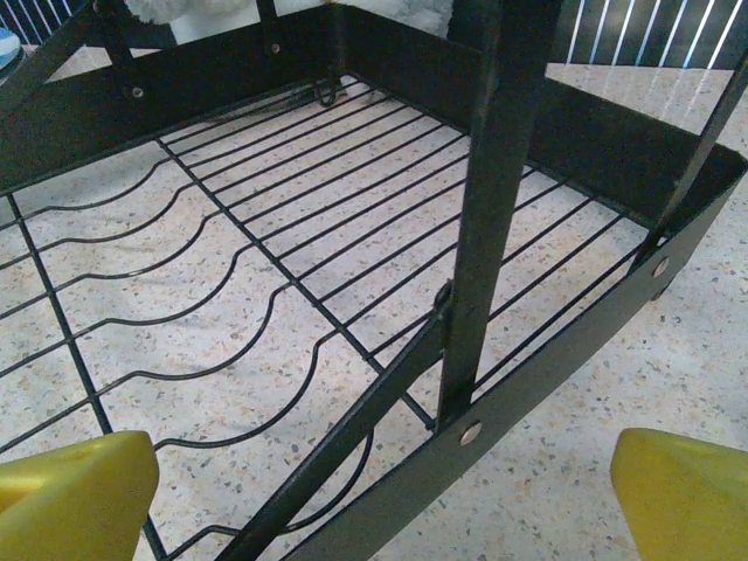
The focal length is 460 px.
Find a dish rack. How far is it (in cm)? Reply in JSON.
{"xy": [331, 116], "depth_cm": 35.2}
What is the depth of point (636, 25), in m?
0.365
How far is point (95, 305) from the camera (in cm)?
23.5
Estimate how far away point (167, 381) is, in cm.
20.1
